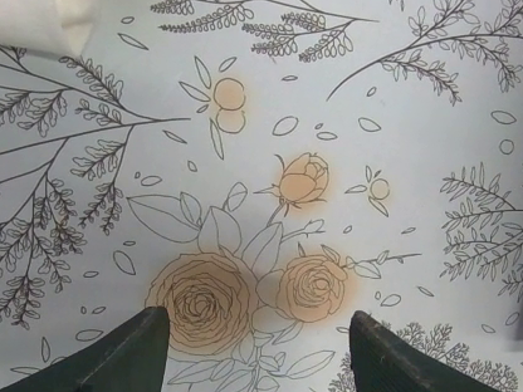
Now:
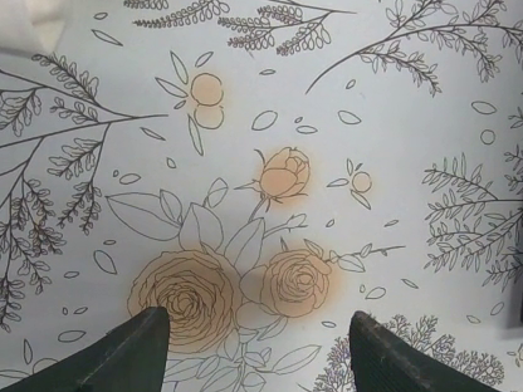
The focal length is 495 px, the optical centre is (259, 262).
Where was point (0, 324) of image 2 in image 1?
[19, 322]
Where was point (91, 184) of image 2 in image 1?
[113, 185]
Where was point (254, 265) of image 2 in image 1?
[271, 269]
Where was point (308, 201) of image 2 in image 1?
[326, 207]
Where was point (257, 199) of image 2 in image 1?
[275, 203]
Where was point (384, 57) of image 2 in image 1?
[405, 65]
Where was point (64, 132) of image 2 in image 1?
[88, 133]
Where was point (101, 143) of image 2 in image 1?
[124, 145]
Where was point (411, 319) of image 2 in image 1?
[426, 327]
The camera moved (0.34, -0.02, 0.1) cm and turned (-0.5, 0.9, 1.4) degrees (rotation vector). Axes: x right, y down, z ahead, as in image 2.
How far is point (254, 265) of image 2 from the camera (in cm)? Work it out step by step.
Same point in image 1: (271, 269)
Lens distortion: small
With the camera's turn undone = (271, 269) rotated by (0.5, -0.9, -1.4) degrees = (263, 264)
Parallax in x = 263 - 254 = 9 px, too small to triangulate
Estimated depth ~ 17.7 cm
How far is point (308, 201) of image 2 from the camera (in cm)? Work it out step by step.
Same point in image 1: (326, 207)
Lens distortion: small
With the camera's turn undone = (326, 207) rotated by (0.5, -0.9, -1.4) degrees = (317, 201)
Parallax in x = 317 - 308 = 9 px, too small to triangulate
Estimated depth ~ 17.7 cm
